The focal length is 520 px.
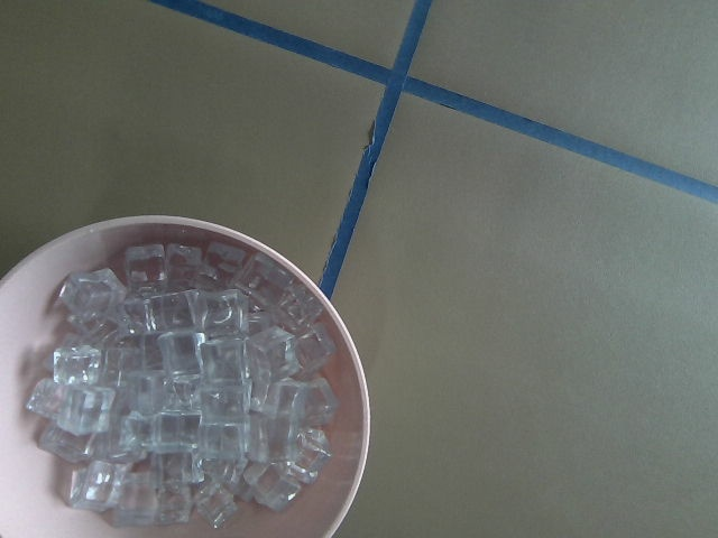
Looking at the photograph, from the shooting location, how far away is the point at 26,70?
1.071ft

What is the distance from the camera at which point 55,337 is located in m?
0.299

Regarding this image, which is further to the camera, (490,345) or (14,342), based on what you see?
(490,345)

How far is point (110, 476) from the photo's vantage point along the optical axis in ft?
0.970

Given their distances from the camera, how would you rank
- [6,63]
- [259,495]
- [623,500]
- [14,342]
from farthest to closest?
[623,500] > [6,63] > [259,495] > [14,342]

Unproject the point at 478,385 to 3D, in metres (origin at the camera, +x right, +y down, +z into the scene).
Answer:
(0.081, 0.081, 0.356)

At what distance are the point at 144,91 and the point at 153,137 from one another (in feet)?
0.096

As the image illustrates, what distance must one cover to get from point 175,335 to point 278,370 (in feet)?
0.196

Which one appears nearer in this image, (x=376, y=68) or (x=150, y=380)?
(x=150, y=380)

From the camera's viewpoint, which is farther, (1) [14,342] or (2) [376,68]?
(2) [376,68]

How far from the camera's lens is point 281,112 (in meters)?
0.333

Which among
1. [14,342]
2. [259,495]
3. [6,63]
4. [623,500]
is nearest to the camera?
[14,342]

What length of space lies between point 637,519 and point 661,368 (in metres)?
0.112

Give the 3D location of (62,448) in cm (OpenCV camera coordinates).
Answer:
(-17.1, 10.4, 29.6)

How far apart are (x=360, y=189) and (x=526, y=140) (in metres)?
0.113

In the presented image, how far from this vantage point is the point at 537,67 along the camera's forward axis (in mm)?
335

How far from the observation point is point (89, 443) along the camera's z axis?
0.292 m

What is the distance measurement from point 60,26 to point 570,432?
0.430 meters

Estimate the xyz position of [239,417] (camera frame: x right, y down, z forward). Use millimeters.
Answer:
(-68, 85, 292)

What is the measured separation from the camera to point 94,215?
0.337 metres

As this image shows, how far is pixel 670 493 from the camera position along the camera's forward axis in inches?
14.50

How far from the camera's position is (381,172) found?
0.339m

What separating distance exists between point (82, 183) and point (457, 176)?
243 millimetres
